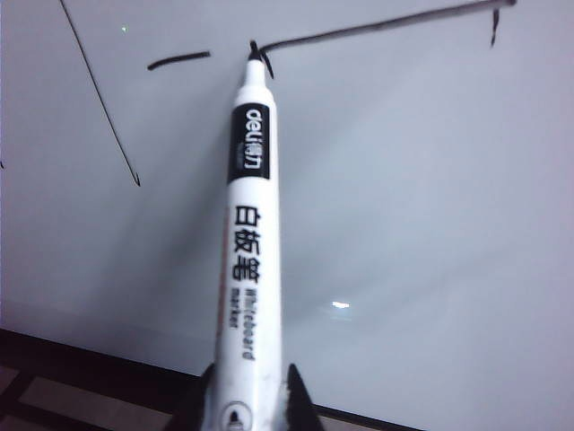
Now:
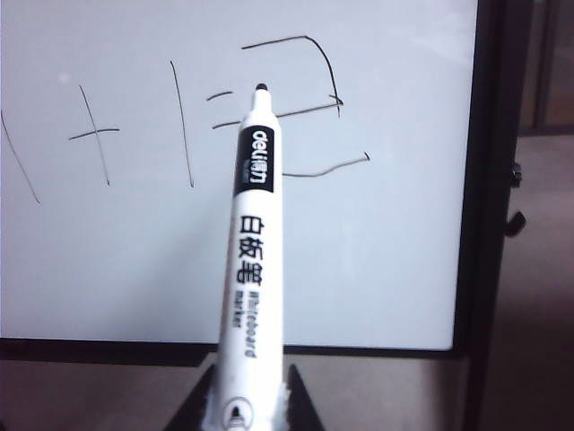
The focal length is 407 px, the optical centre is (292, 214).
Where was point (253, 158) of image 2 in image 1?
moved
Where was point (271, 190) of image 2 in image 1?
moved
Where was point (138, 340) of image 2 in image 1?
[124, 358]
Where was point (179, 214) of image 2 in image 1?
[130, 226]
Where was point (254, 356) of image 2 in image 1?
moved
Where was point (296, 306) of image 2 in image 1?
[344, 373]
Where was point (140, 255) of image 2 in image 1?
[90, 273]
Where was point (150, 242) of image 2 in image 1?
[98, 259]
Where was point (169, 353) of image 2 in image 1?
[163, 385]
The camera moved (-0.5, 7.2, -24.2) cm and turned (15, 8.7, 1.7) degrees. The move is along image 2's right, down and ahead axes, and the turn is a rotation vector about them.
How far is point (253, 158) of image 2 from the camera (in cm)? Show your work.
Match in image 1: it moved, so can't triangulate
Depth: about 12.0 cm
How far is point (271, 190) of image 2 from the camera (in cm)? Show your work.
Match in image 1: it moved, so can't triangulate
Depth: about 11.5 cm
